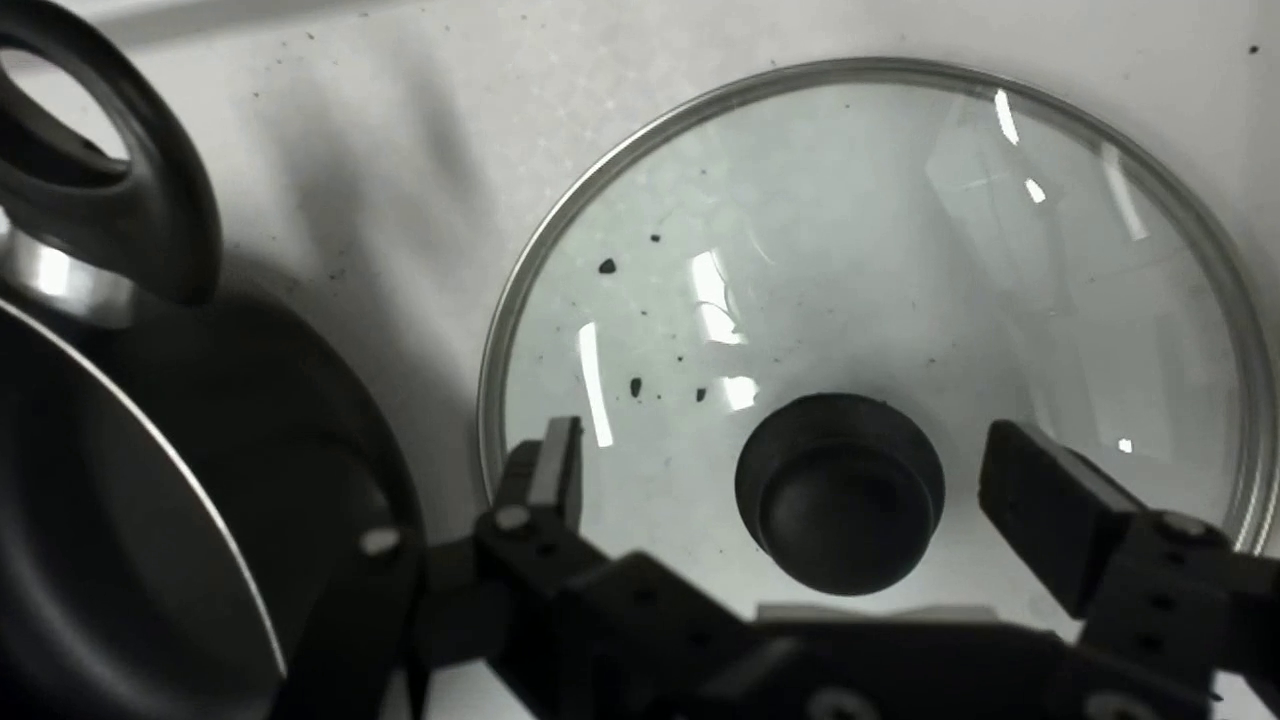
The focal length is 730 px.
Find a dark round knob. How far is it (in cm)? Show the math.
Pixel: (842, 493)
Edges: (745, 444), (930, 536)
Apparent size = √((930 − 745)² + (536 − 444)²) = 207 px
Real size ≈ 6.0 cm
Depth = focal length × real size ÷ apparent size = 730 × 6.0 ÷ 207 = 21.2 cm
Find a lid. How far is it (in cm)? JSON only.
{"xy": [877, 258], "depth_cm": 23.6}
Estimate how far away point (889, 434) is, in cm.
21.4
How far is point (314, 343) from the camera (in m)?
0.26
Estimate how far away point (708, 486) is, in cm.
26.6
